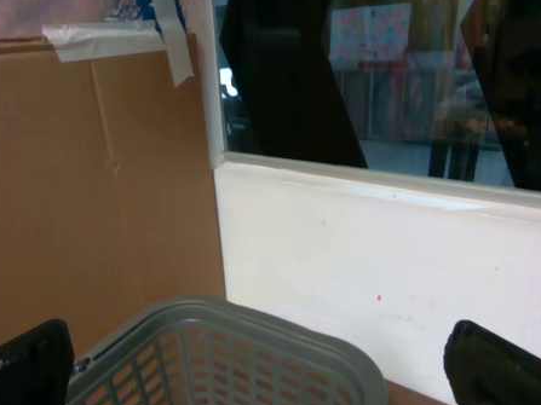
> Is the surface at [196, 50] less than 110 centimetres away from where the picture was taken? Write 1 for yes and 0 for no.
1
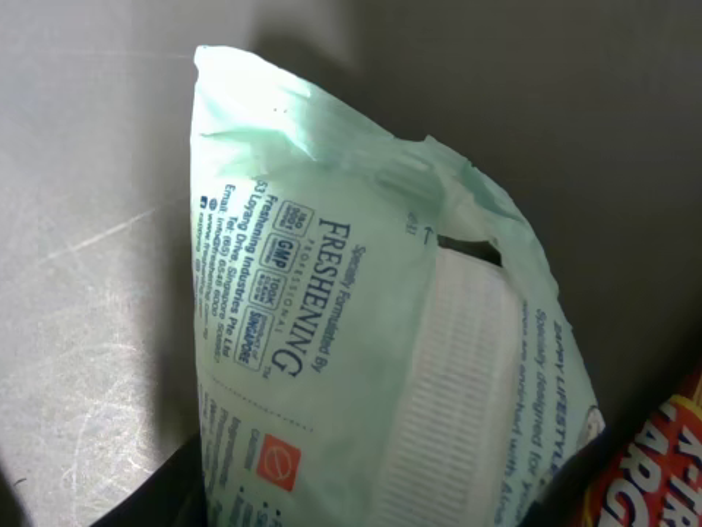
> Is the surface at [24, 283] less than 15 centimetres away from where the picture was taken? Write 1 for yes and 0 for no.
1
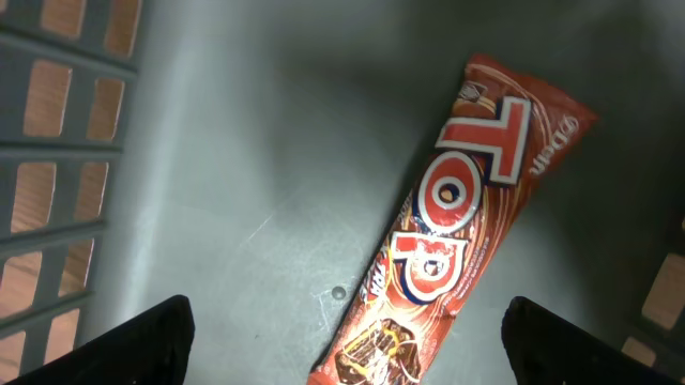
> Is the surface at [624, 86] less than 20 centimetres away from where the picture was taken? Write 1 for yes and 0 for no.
1
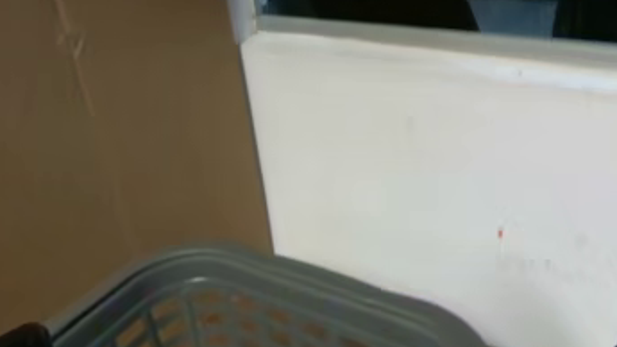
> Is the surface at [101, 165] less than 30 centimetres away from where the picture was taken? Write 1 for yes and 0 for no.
0
